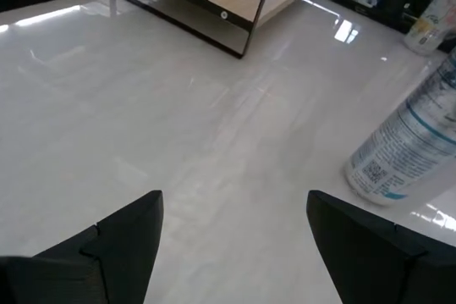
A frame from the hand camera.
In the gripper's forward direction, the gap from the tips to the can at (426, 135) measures 0.070 m.
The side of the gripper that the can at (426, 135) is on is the right.
